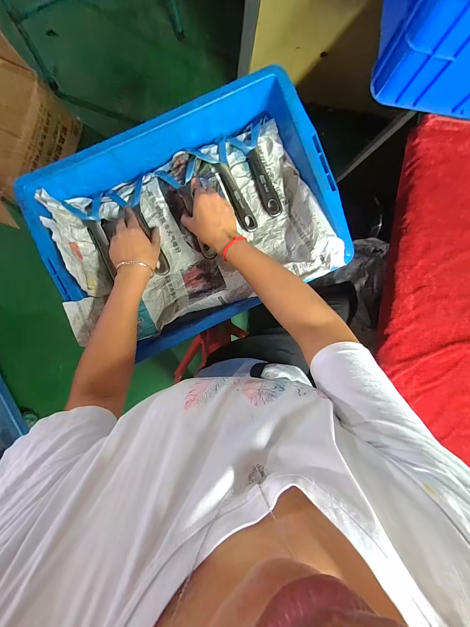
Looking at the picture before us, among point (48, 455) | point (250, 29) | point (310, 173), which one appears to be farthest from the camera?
point (250, 29)

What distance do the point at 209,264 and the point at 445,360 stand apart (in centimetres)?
55.9

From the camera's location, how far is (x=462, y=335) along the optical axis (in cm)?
55.9

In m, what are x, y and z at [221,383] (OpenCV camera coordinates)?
(-0.016, 0.082, 0.303)

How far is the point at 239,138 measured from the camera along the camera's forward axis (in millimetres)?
515

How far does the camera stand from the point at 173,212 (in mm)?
503

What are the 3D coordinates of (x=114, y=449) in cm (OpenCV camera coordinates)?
(-10.7, 12.1, 22.8)

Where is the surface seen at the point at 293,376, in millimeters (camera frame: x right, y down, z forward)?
(110, 118, 484)

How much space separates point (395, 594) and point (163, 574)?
0.129 meters

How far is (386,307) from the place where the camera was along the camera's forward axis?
0.582 m

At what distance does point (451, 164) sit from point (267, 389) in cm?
61.2

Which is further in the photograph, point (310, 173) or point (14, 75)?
point (14, 75)

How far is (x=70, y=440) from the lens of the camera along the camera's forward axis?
0.274 metres

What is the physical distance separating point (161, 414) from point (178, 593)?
5.27 inches

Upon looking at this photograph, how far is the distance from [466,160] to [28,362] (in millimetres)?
1686

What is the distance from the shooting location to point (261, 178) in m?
0.497

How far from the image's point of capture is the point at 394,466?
19.5 centimetres

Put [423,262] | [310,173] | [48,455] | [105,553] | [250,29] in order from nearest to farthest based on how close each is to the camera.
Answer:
1. [105,553]
2. [48,455]
3. [310,173]
4. [423,262]
5. [250,29]

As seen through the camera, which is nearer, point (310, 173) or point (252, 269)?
point (252, 269)

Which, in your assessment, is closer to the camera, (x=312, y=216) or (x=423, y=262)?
(x=312, y=216)

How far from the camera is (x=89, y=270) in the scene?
473 millimetres

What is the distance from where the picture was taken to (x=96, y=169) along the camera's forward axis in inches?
17.83

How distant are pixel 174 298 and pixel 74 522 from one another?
0.374 metres
